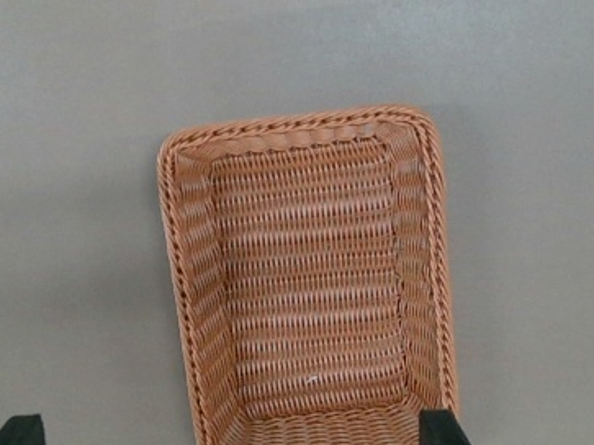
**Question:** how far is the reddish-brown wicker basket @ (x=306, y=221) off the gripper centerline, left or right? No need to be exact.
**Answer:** right: 4 centimetres

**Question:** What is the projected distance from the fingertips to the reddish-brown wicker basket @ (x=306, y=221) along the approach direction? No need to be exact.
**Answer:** 44 centimetres

